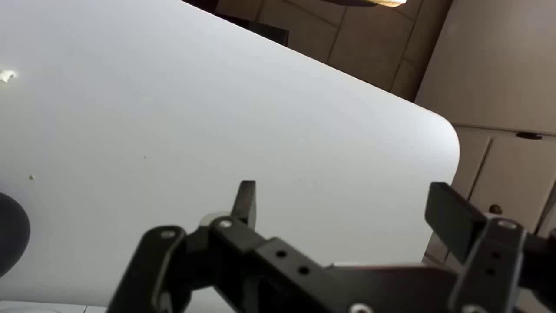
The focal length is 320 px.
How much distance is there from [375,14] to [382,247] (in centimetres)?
101.3

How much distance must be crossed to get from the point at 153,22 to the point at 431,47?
1263 millimetres

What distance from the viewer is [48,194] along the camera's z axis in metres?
0.379

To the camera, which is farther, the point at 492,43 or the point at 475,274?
the point at 492,43

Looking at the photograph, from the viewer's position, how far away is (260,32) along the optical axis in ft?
3.403

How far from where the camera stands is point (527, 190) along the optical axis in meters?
0.792

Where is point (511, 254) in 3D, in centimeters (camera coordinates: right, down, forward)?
(6.6, 2.7, 9.1)

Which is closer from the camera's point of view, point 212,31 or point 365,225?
point 212,31

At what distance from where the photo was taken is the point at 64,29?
35.7 centimetres

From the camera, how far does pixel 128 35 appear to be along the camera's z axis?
1.236 feet

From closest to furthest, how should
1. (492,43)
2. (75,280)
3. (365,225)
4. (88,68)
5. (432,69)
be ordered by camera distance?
(88,68)
(75,280)
(365,225)
(492,43)
(432,69)

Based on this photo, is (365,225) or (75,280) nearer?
(75,280)

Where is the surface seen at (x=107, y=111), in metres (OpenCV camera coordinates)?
(-0.207, -0.056, 0.383)

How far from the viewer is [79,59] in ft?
1.200

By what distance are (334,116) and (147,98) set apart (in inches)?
10.27

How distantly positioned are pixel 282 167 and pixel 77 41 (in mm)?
295

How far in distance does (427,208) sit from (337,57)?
1162 millimetres

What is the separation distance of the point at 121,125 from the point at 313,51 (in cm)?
95.0

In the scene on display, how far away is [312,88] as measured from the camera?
46.0 cm

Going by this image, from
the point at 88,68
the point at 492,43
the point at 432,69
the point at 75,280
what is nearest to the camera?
the point at 88,68

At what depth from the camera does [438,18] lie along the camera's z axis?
1315 millimetres

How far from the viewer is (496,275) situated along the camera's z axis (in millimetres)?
82

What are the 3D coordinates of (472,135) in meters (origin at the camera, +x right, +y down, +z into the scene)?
(0.595, -0.068, 0.985)
